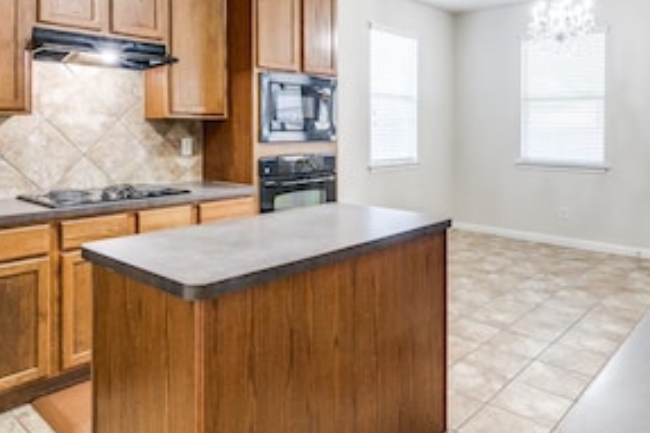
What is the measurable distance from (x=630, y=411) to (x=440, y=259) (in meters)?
1.44

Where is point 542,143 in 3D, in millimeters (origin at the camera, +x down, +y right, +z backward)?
(-822, 2314, -5688)

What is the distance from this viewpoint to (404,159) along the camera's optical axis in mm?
5651

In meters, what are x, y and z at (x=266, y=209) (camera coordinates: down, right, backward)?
(-0.09, -0.40, -3.76)

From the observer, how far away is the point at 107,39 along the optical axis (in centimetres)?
296

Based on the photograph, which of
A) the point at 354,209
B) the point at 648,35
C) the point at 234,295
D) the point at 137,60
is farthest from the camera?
the point at 648,35

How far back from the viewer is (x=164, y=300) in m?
1.49

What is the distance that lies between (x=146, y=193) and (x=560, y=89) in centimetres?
431

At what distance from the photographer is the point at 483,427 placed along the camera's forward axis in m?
2.56

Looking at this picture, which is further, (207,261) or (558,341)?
(558,341)

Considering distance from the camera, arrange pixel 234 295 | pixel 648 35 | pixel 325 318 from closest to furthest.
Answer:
pixel 234 295
pixel 325 318
pixel 648 35

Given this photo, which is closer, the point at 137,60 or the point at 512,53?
the point at 137,60

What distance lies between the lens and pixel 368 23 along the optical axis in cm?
498

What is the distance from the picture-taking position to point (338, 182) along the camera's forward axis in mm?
4615

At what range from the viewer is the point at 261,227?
205 cm

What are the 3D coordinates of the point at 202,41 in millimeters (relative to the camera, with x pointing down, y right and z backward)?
(-1207, -827, -3539)

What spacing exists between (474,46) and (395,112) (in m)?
1.39

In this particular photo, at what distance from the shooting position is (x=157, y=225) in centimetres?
306

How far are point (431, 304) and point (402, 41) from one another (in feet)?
12.7

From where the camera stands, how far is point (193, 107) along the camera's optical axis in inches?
140

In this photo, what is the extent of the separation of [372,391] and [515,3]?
16.0ft

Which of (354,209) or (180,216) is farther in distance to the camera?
(180,216)

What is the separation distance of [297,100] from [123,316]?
2.55m
